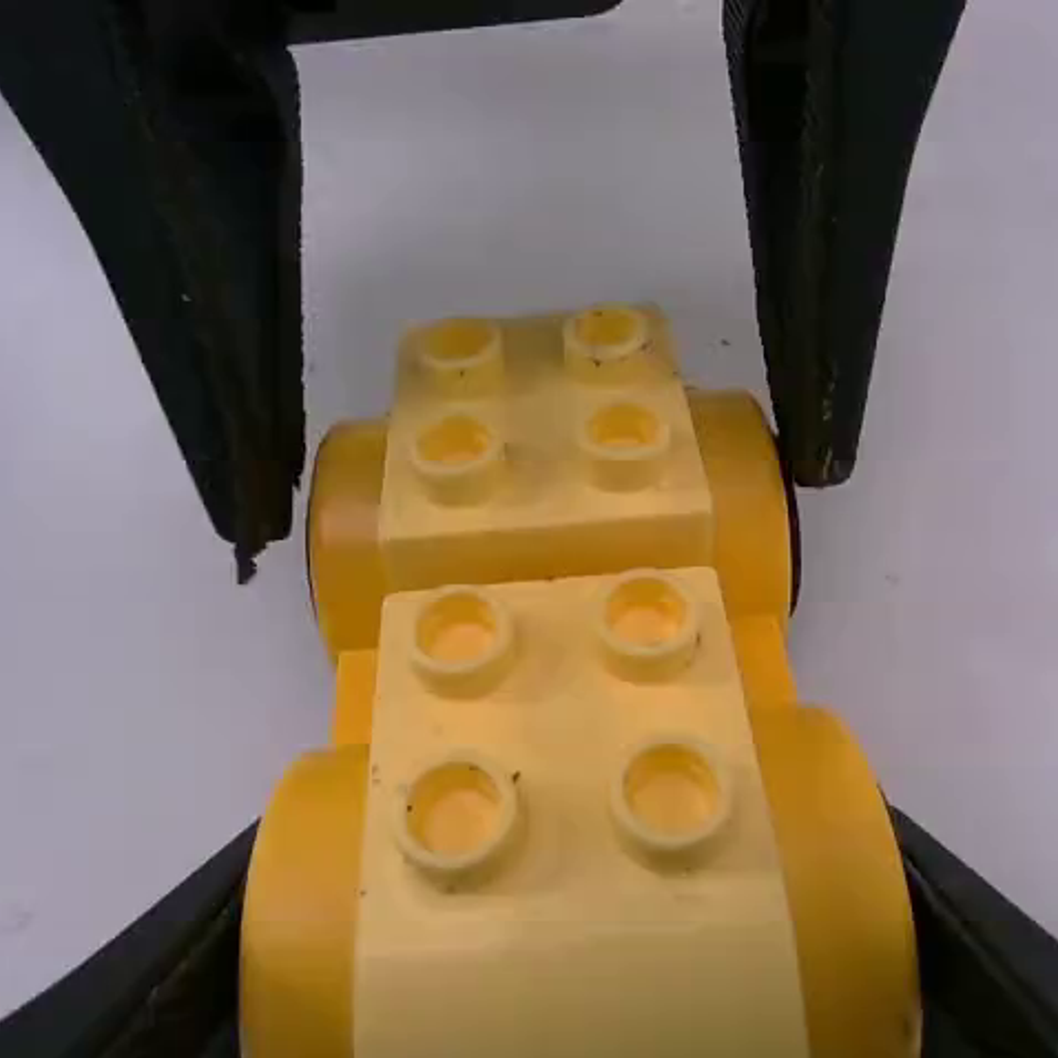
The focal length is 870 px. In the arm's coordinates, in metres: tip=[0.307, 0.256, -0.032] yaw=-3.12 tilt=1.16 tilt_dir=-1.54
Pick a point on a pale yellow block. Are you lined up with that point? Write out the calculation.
Pale yellow block: at (572, 946)
Where the gripper would land, going straight down: (593, 859)
Error right in the image: about 0.000 m
Error up in the image: about -0.016 m
Image right, in the arm's axes = (cos(yaw), sin(yaw)) = (cos(-3.12), sin(-3.12)) = (-1.000, -0.022)
Image up, in the arm's axes = (-sin(yaw), cos(yaw)) = (0.022, -1.000)
Move = error right * image right + error up * image up = 0.000 * (-1.000, -0.022) + (-0.016) * (0.022, -1.000) = (0.000, 0.016) m
Target = tip + move = (0.307, 0.256) + (0.000, 0.016) = (0.307, 0.272) m
Length of the move = sqrt(0.000^2 + 0.016^2) = 0.016 m
Lined up (within 0.02 m)? 0.016 < 0.02, so yes
